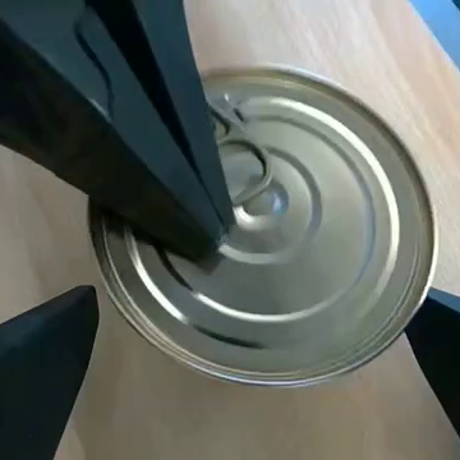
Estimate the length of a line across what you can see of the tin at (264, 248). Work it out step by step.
Real span ~ 8.4 cm
Endpoints: (169, 354), (380, 120)
Span in the image = sqrt((380 - 169)**2 + (354 - 120)**2) = 315 px
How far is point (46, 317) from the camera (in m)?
0.09
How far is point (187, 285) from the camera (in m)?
0.10
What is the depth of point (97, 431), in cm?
12.8
